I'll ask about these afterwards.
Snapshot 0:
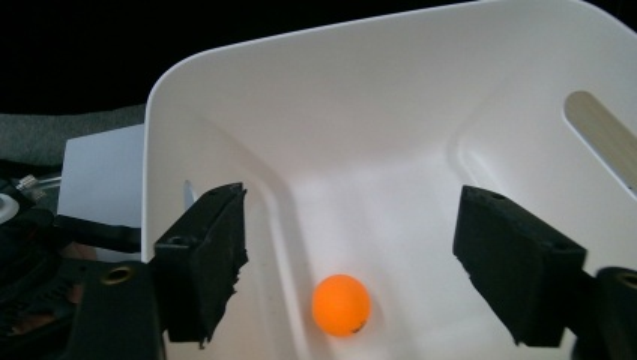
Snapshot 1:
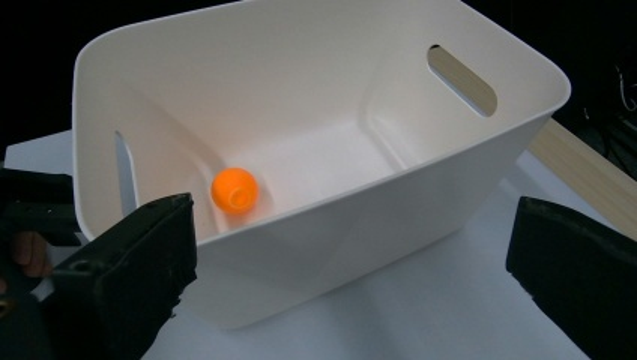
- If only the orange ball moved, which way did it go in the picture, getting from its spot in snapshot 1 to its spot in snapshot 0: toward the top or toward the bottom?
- toward the bottom
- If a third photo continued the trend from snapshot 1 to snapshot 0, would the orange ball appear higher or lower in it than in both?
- lower
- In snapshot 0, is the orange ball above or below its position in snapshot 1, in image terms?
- below
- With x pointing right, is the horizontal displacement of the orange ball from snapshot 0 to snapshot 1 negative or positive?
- negative
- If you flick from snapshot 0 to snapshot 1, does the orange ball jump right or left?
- left
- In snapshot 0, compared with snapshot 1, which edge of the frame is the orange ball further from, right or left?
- left
